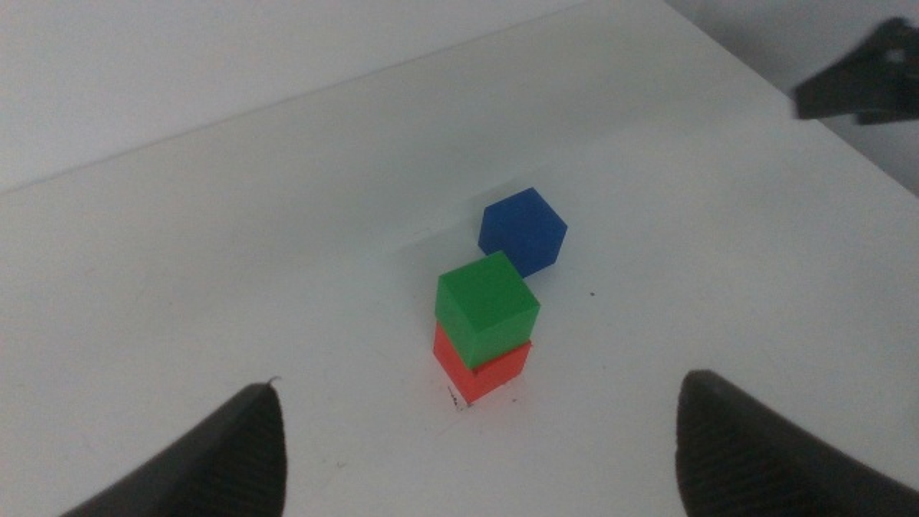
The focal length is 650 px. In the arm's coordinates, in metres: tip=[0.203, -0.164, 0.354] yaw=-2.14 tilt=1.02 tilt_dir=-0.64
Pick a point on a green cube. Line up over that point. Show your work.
Green cube: at (487, 300)
Going straight down, the gripper lands: below the picture
Error right in the picture ≈ 0.036 m
Error up in the picture ≈ 0.178 m
Picture right, in the arm's axes = (cos(yaw), sin(yaw)) = (cos(-2.14), sin(-2.14)) = (-0.539, -0.842)
Picture up, in the arm's axes = (-sin(yaw), cos(yaw)) = (0.842, -0.539)
Move = error right · picture right + error up · picture up = 0.036 · (-0.539, -0.842) + 0.178 · (0.842, -0.539) = (0.130, -0.126) m
Target = tip + move = (0.203, -0.164) + (0.130, -0.126) = (0.333, -0.290) m
Distance to move = √(0.130² + (-0.126)²) = 0.181 m
Lined up already (within 0.02 m)? 0.181 ≥ 0.02, so no
